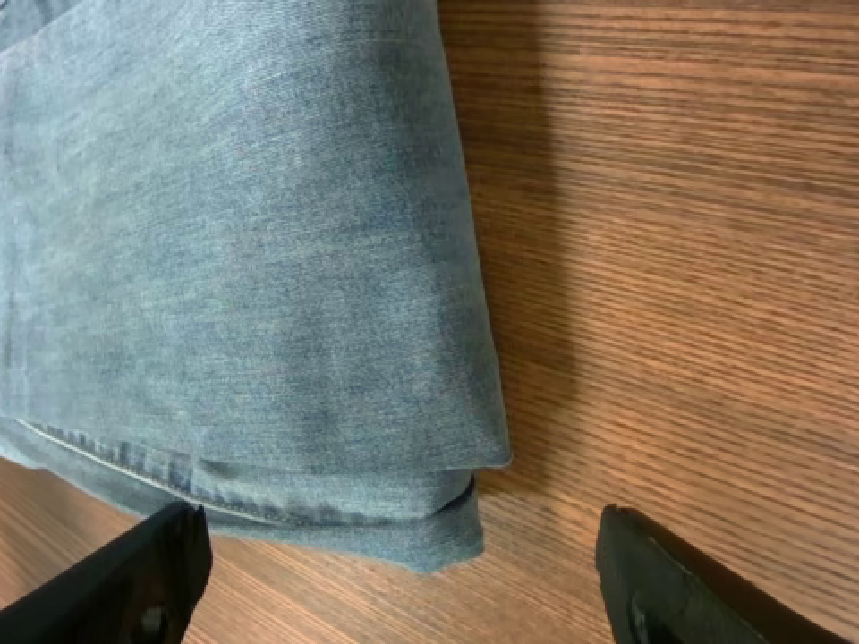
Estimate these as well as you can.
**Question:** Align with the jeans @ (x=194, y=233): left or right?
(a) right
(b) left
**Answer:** b

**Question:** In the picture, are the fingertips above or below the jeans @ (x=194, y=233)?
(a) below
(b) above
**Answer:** a

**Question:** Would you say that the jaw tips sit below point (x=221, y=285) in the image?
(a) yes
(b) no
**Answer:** a

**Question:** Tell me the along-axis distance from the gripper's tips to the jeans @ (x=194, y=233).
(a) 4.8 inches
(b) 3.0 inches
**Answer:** a

